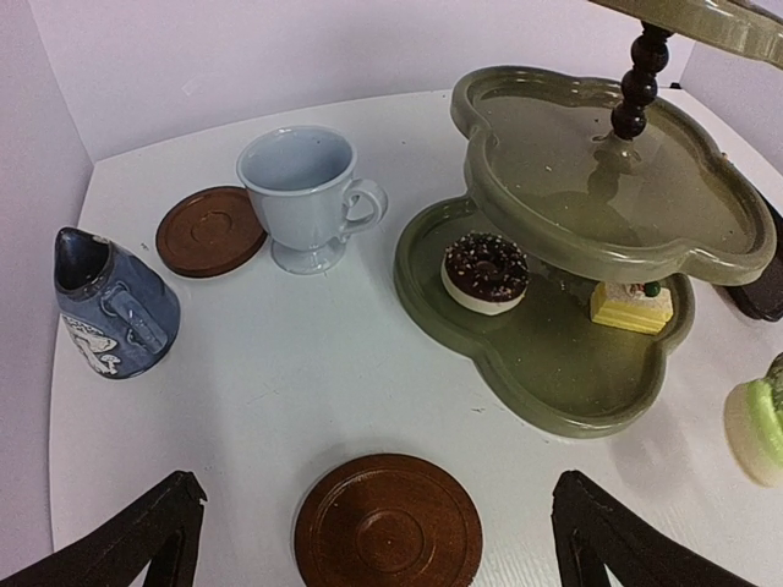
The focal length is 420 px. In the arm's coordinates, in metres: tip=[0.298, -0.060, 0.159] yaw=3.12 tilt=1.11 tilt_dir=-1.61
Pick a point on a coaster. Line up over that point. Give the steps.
Coaster: at (389, 520)
Spot straight below the gripper: (370, 539)
Offset right in the image ≈ 0.012 m
Offset up in the image ≈ 0.011 m
Image right, in the arm's axes = (cos(yaw), sin(yaw)) = (cos(3.12), sin(3.12)) = (-1.000, 0.022)
Image up, in the arm's axes = (-sin(yaw), cos(yaw)) = (-0.022, -1.000)
Move = offset right * image right + offset up * image up = 0.012 * (-1.000, 0.022) + 0.011 * (-0.022, -1.000) = (-0.012, -0.011) m
New position = tip + move = (0.298, -0.060) + (-0.012, -0.011) = (0.286, -0.071) m
Length of the move = sqrt((-0.012)^2 + (-0.011)^2) = 0.016 m
Already lined up (within 0.02 m)? 0.016 < 0.02, so yes
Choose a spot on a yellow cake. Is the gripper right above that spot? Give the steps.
Yellow cake: at (624, 306)
Spot straight below the gripper: (370, 539)
Offset right in the image ≈ 0.198 m
Offset up in the image ≈ 0.150 m
Image right, in the arm's axes = (cos(yaw), sin(yaw)) = (cos(3.12), sin(3.12)) = (-1.000, 0.022)
Image up, in the arm's axes = (-sin(yaw), cos(yaw)) = (-0.022, -1.000)
Move = offset right * image right + offset up * image up = 0.198 * (-1.000, 0.022) + 0.150 * (-0.022, -1.000) = (-0.201, -0.146) m
New position = tip + move = (0.298, -0.060) + (-0.201, -0.146) = (0.097, -0.206) m
Length of the move = sqrt((-0.201)^2 + (-0.146)^2) = 0.248 m
Lined up (within 0.02 m)? 0.248 >= 0.02, so no
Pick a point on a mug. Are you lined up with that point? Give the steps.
Mug: at (295, 170)
Spot straight below the gripper: (370, 539)
Offset right in the image ≈ -0.064 m
Offset up in the image ≈ 0.257 m
Image right, in the arm's axes = (cos(yaw), sin(yaw)) = (cos(3.12), sin(3.12)) = (-1.000, 0.022)
Image up, in the arm's axes = (-sin(yaw), cos(yaw)) = (-0.022, -1.000)
Move = offset right * image right + offset up * image up = -0.064 * (-1.000, 0.022) + 0.257 * (-0.022, -1.000) = (0.058, -0.258) m
New position = tip + move = (0.298, -0.060) + (0.058, -0.258) = (0.356, -0.318) m
Length of the move = sqrt(0.058^2 + (-0.258)^2) = 0.264 m
Lined up (within 0.02 m)? 0.264 >= 0.02, so no
